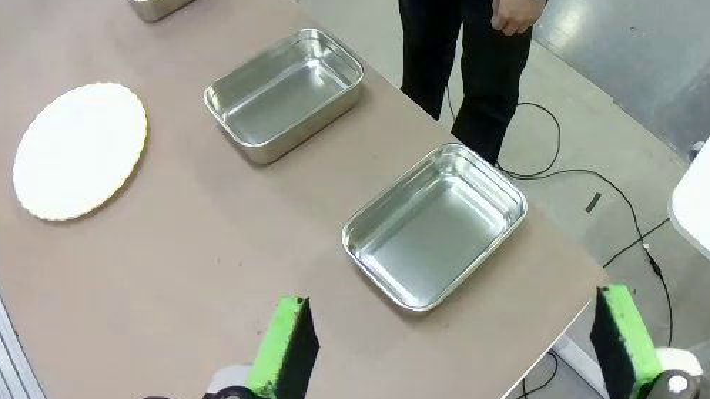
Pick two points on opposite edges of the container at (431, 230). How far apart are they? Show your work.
Actual size ~ 18.3 cm
Edge pixels: (374, 281), (493, 169)
Apparent size = sqrt((493 - 374)**2 + (281 - 169)**2) = 163 px
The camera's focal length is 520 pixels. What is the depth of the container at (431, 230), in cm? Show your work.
Depth = focal length * actual size / apparent size = 520 * 18.3 / 163 = 58.4 cm
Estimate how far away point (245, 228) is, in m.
0.572
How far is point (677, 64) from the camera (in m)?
2.062
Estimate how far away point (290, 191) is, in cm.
60.3
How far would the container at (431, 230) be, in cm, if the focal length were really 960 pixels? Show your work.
Depth = focal length * actual size / apparent size = 960 * 18.3 / 163 = 107.8 cm
